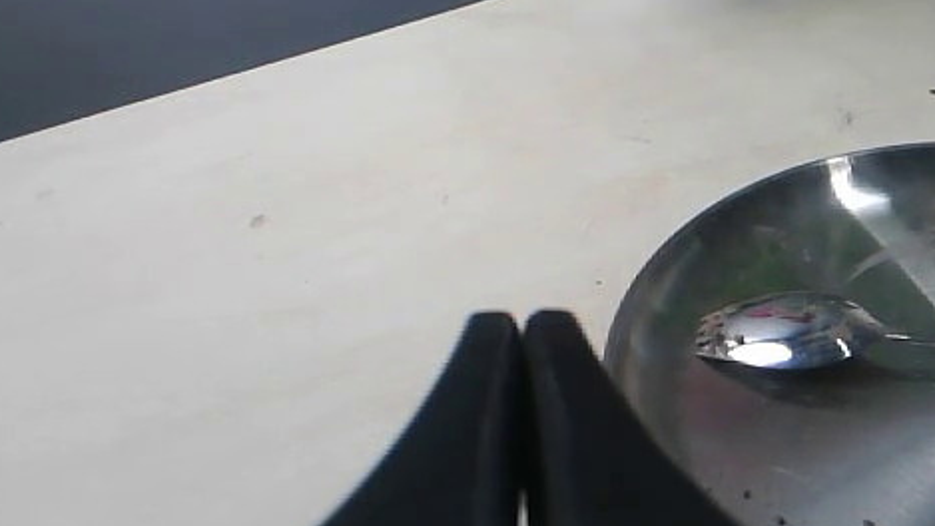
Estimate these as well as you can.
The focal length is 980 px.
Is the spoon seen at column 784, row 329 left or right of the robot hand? right
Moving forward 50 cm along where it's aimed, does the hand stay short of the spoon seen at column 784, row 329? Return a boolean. false
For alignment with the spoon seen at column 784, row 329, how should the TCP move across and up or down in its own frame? 9.9 cm to the right; 12.5 cm down
